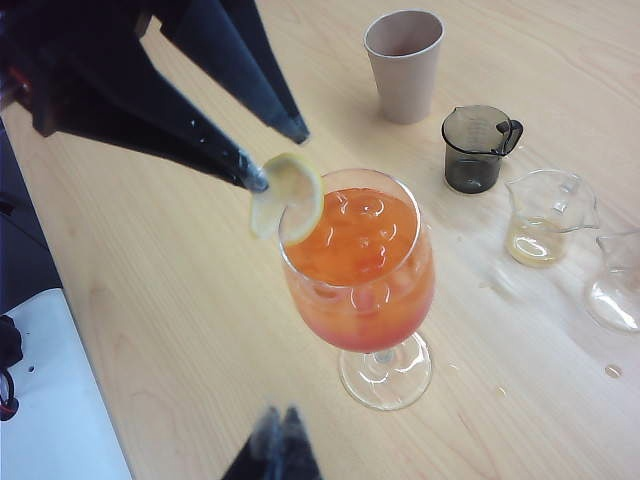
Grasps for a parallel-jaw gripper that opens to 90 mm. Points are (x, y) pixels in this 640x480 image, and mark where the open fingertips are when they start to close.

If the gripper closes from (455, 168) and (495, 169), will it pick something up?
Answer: No

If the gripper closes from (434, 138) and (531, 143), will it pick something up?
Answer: Yes

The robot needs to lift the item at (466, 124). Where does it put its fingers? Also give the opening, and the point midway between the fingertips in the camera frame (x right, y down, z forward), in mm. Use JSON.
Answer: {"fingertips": [[429, 148], [527, 154]], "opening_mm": 87, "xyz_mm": [140, -81, 423]}

